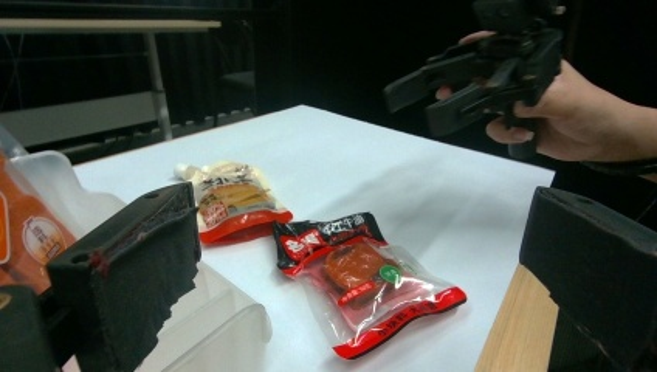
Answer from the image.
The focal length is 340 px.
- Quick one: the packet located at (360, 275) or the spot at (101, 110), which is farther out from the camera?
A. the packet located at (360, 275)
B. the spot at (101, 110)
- B.
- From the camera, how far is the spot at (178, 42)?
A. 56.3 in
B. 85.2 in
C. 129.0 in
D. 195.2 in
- B.
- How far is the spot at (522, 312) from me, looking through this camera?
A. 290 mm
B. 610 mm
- A.
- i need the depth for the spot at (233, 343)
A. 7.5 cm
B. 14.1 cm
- B.
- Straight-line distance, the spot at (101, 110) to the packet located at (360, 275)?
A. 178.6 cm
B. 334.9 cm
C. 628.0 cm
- A.
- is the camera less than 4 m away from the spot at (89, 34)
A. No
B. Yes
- B.
